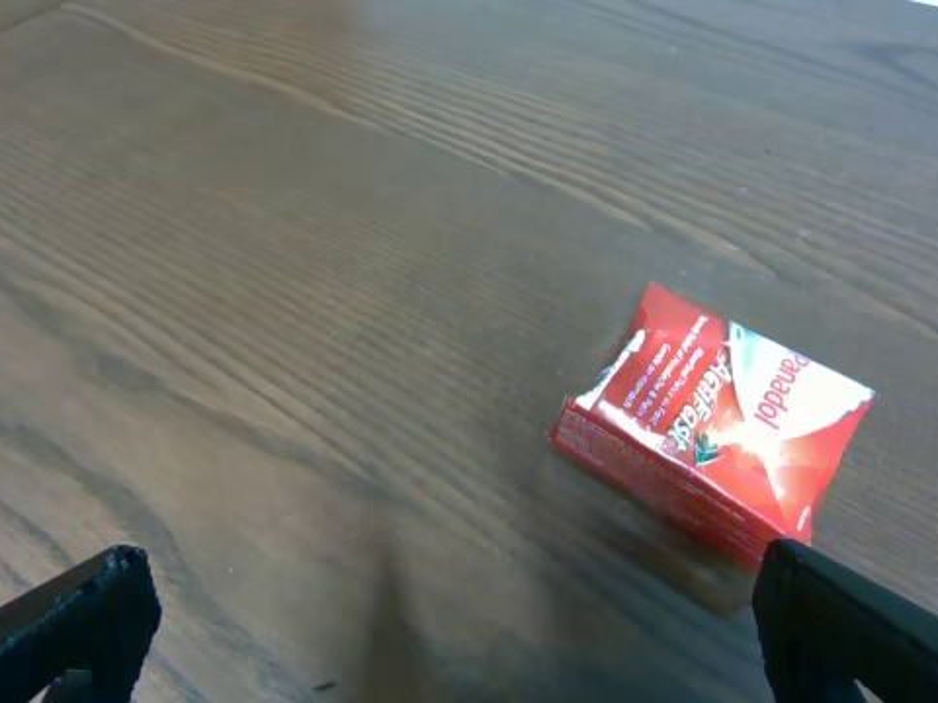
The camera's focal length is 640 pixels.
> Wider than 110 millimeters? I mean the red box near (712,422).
Nope.
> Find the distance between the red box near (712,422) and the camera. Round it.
About 8 inches.
